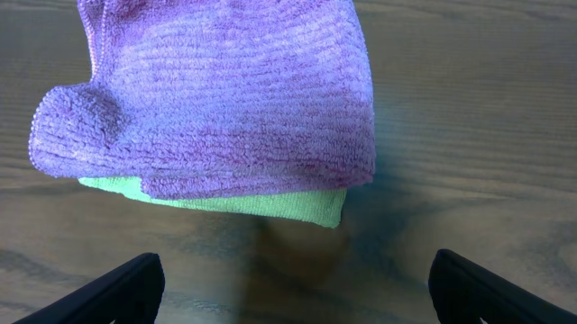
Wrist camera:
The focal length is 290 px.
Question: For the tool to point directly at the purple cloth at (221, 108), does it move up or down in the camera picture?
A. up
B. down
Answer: A.

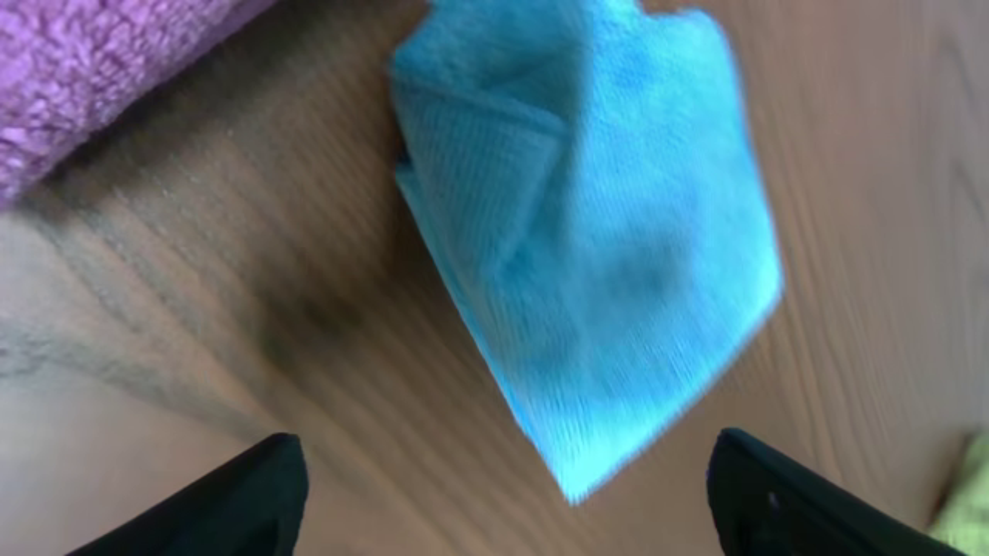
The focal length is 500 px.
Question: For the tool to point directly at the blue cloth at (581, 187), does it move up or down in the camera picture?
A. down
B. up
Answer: B.

